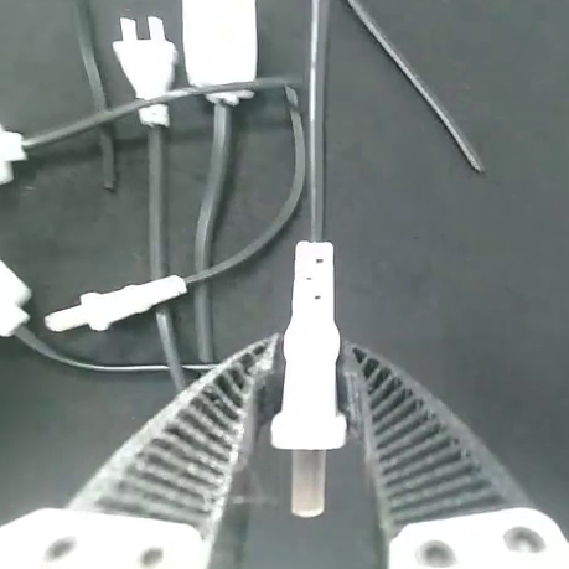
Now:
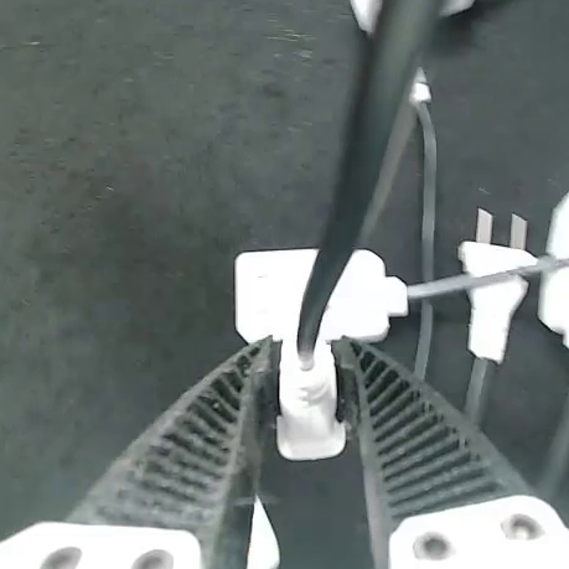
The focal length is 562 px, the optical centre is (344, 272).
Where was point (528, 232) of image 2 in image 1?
[165, 27]
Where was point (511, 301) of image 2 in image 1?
[165, 77]
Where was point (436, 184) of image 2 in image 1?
[81, 8]
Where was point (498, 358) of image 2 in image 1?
[166, 123]
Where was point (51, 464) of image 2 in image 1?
out of view
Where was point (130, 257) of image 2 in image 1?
out of view
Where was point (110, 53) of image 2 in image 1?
out of view
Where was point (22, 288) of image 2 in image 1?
out of view
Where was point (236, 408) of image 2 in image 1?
on the gripper
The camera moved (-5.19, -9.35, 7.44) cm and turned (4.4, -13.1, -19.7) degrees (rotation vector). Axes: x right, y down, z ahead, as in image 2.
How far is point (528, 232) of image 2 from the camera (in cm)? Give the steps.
Match in image 1: (165, 27)
Lens distortion: small
With the camera's turn undone = (165, 27) rotated by (-4.4, 13.1, 19.7) degrees = (379, 61)
Parallax in y = 61 - 232 = -171 px
Pixels from centre = 61 - 272 = -211 px
Depth = (focal length * move down - pixels from centre * move ahead) / parallax = (562 * (-9.35) - (-211) * 7.44) / (-171) = (-5254.7 - (-1569.84)) / (-171) = -3684.86 / (-171) = 21.5 cm
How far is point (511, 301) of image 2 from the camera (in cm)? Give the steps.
Match in image 1: (165, 77)
Lens distortion: small
With the camera's turn undone = (165, 77) rotated by (-4.4, 13.1, 19.7) degrees = (363, 104)
Parallax in y = 104 - 301 = -197 px
Pixels from centre = 104 - 272 = -168 px
Depth = (focal length * move down - pixels from centre * move ahead) / parallax = (562 * (-9.35) - (-168) * 7.44) / (-197) = (-5254.7 - (-1249.92)) / (-197) = -4004.78 / (-197) = 20.3 cm
